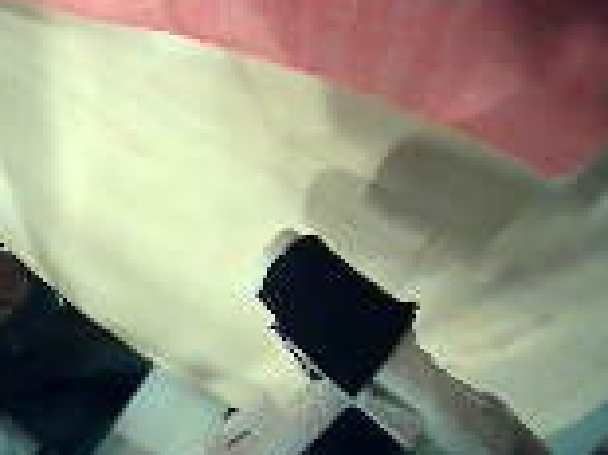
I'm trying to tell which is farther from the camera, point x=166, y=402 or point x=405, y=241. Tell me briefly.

Point x=166, y=402.

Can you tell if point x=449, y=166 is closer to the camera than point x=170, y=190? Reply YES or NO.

YES

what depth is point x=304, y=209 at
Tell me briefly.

9.8 cm from the camera.

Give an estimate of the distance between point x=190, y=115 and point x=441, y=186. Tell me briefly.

Roughly 7.7 cm.

